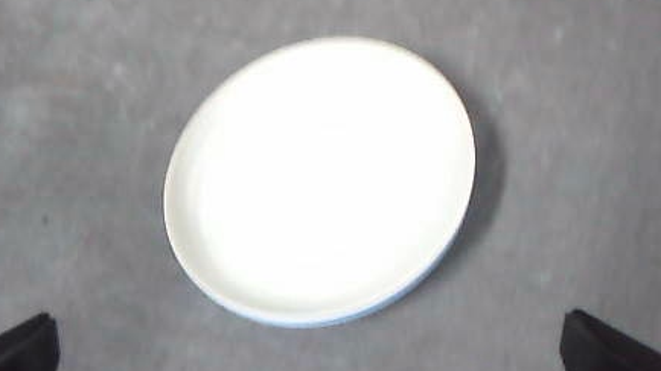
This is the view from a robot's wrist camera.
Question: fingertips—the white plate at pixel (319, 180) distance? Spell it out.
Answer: Thirty-four centimetres

